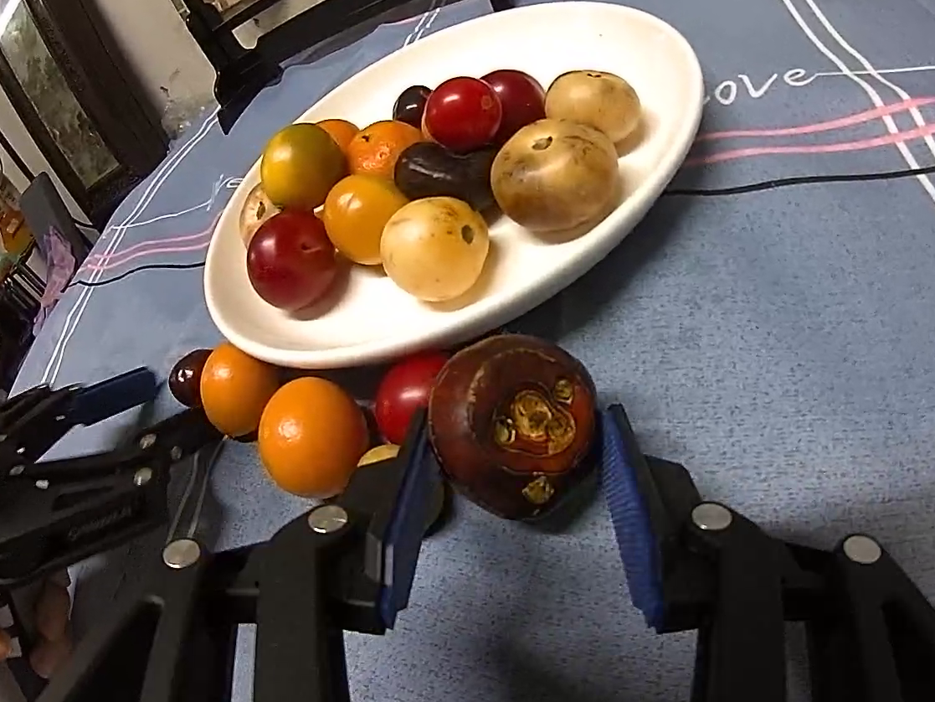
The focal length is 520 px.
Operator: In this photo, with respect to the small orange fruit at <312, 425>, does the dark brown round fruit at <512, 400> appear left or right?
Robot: Right
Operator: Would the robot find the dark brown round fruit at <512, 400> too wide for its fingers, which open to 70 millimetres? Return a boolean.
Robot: False
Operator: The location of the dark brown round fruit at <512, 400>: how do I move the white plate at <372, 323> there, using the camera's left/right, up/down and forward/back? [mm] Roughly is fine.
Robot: Right 56 millimetres, down 11 millimetres, back 83 millimetres
